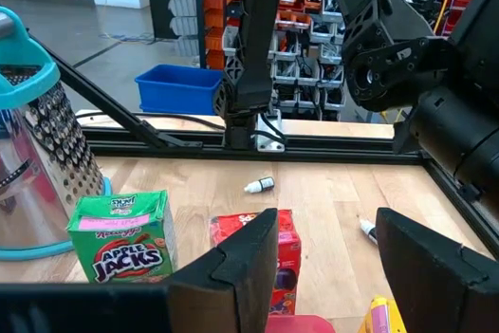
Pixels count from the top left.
Query: After spinning the image half a turn, is the green cereal box at pixel column 120, row 236 on the left-hand side?
Result: no
Query: Poking the green cereal box at pixel column 120, row 236 so it moves away from the image's vertical centre line: right or left side?
Result: right
